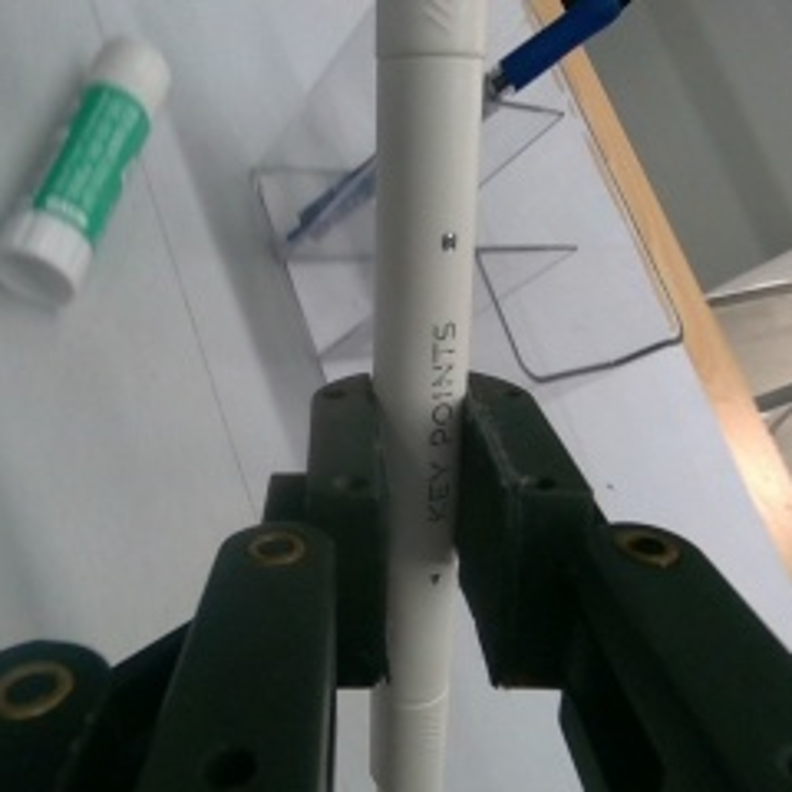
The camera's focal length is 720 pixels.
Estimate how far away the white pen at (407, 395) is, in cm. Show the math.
Real span ≈ 1.1 cm
Edge pixels: (376, 395), (462, 396)
Apparent span = √((462 − 376)² + (396 − 395)²) = 86 px
Distance from the camera = focal length × real span / apparent span = 720 × 1.1 / 86 = 9.2 cm
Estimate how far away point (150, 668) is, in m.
0.07
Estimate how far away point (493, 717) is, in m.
0.25
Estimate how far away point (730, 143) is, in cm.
161.1
